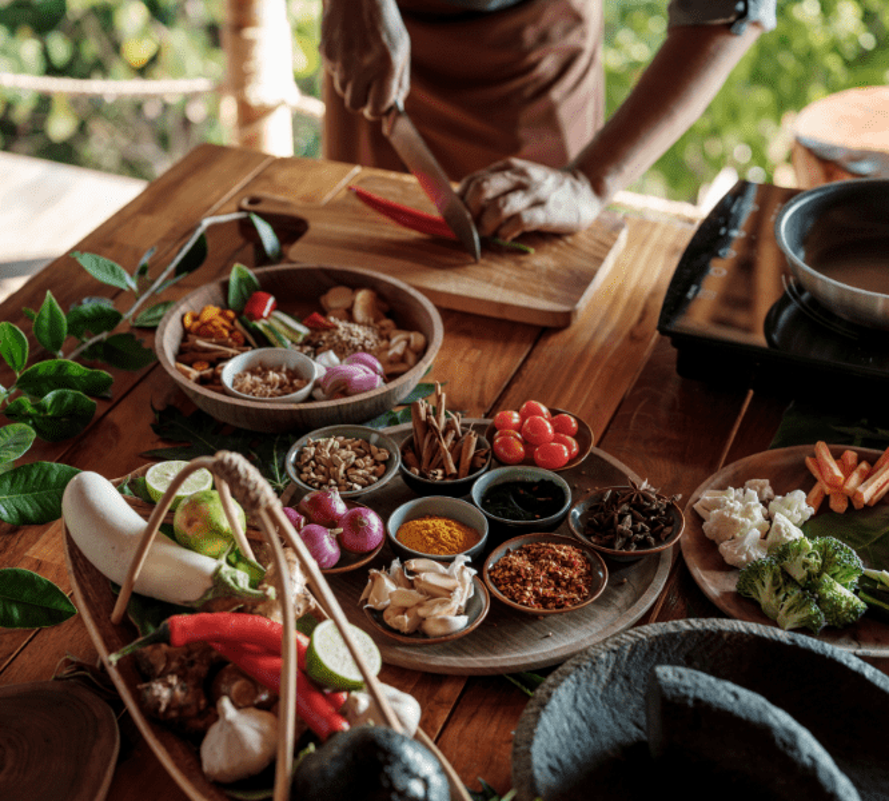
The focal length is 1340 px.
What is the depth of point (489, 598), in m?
0.986
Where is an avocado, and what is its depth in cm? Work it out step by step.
Pixel: (370, 769)
Opposite edges: (297, 769), (443, 770)
Size in the image = √((443 − 297)² + (770 − 769)²) = 146 px
Physical size ≈ 8.8 cm
Distance = focal length × physical size ÷ size in the image = 1340 × 8.8 ÷ 146 = 80.8 cm
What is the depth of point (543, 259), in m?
1.411
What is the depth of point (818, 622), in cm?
97.0
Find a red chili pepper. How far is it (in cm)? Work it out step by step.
Pixel: (305, 688)
Opposite edges: (214, 642), (347, 728)
Size in the image = √((347 − 214)² + (728 − 642)²) = 158 px
Physical size ≈ 10.3 cm
Distance = focal length × physical size ÷ size in the image = 1340 × 10.3 ÷ 158 = 87.4 cm
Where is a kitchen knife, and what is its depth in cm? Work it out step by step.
Pixel: (431, 176)
Opposite edges: (389, 111), (481, 256)
Size in the image = √((481 − 389)² + (256 − 111)²) = 172 px
Physical size ≈ 17.8 cm
Distance = focal length × physical size ÷ size in the image = 1340 × 17.8 ÷ 172 = 138.7 cm
